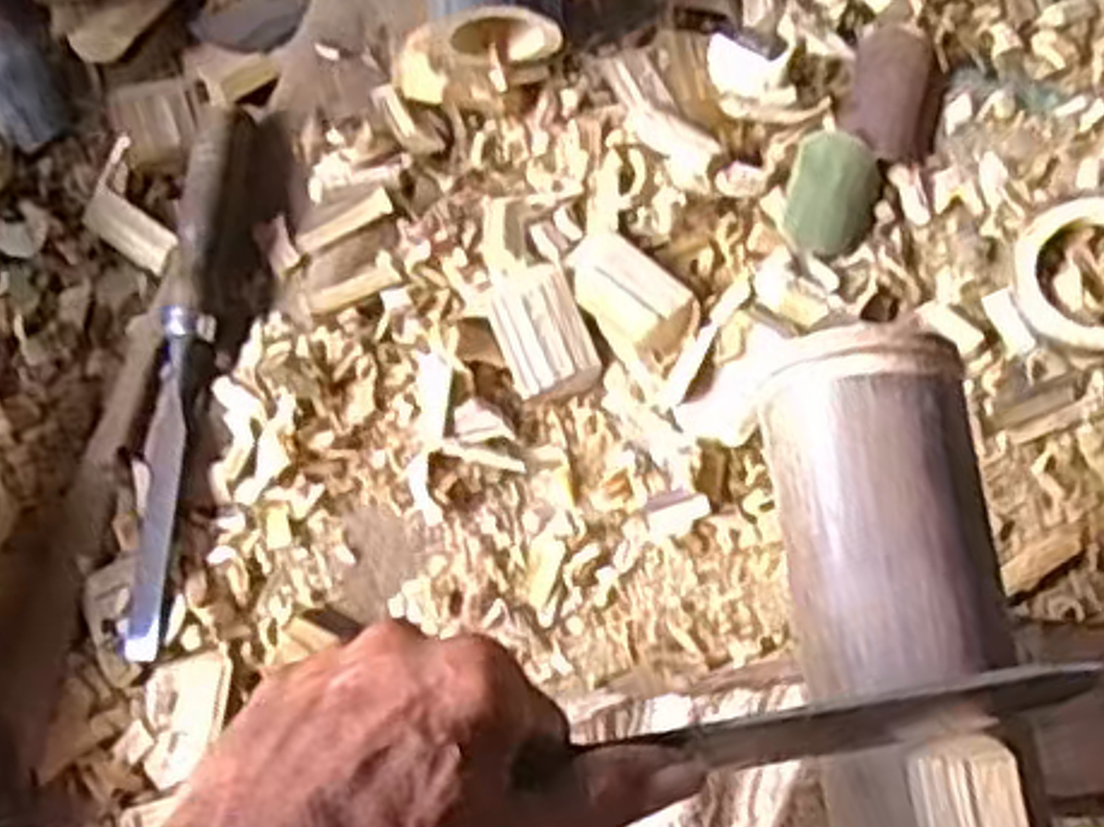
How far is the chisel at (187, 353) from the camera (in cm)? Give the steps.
Edge pixels: (215, 108), (145, 664)
Real span: about 23.9 cm
Apparent span = sqrt((215 - 145)^2 + (664 - 108)^2) = 560 px
Focal length: about 1370 px
Distance = focal length * real span / apparent span = 1370 * 23.9 / 560 = 58.5 cm
